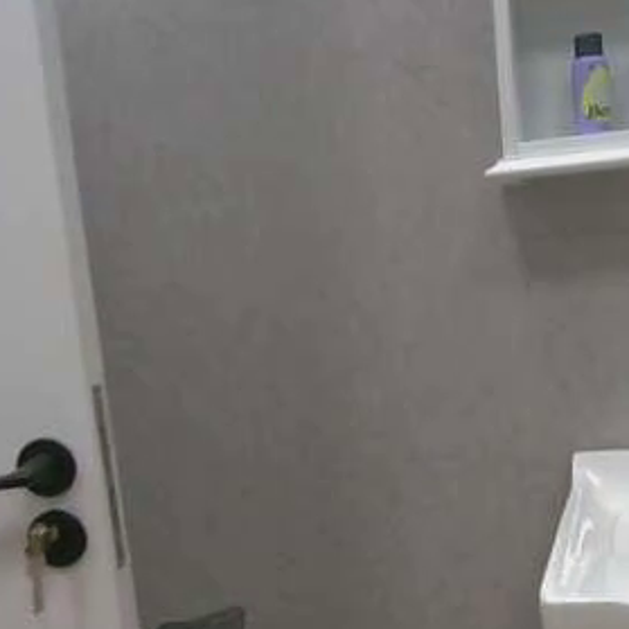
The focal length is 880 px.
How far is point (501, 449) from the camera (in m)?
1.24
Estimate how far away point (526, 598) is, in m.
1.27
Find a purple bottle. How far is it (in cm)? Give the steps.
Pixel: (591, 68)
Edges: (592, 32), (592, 131)
Size in the image = 131 − 32 = 99 px
Real size ≈ 11.8 cm
Distance from the camera = focal length × real size / size in the image = 880 × 11.8 / 99 = 104.9 cm
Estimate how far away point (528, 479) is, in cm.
123.6
